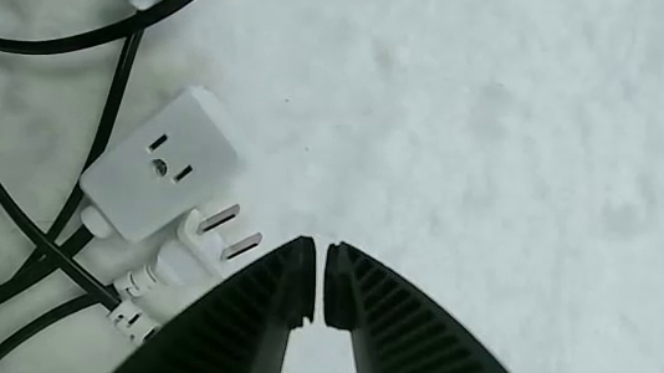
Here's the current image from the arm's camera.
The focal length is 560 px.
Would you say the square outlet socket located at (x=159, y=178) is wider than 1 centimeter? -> Yep.
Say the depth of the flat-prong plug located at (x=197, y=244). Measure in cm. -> 18.0
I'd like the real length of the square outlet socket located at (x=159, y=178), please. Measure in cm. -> 4.9
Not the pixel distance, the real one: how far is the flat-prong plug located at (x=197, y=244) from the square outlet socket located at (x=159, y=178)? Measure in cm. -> 2.4
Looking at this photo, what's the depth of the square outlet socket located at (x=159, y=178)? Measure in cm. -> 17.3
